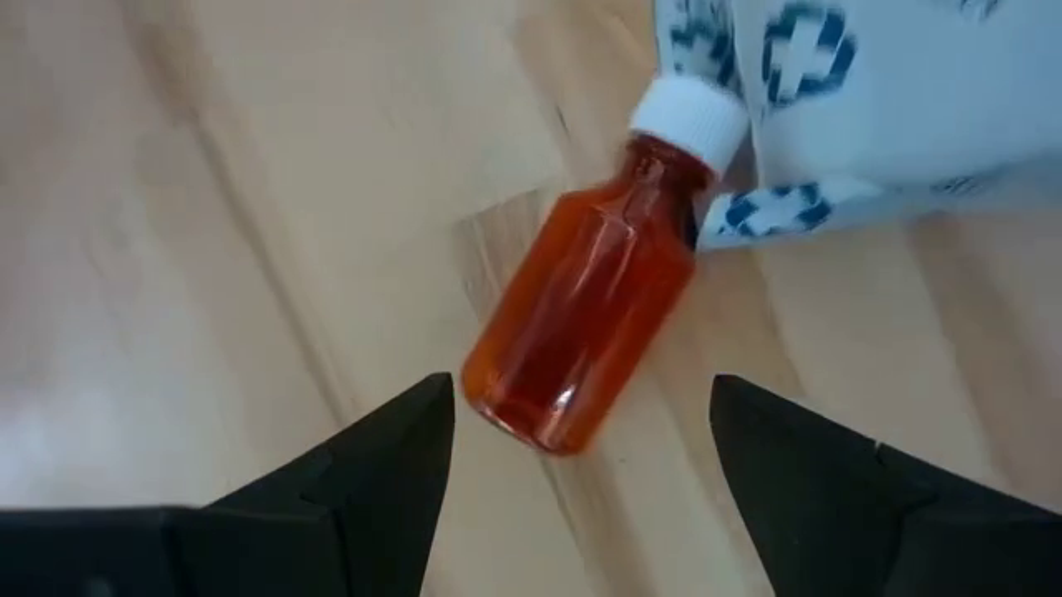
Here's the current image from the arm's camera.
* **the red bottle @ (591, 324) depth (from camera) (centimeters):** 14
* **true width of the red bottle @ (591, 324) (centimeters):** 4
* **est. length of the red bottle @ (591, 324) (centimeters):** 10
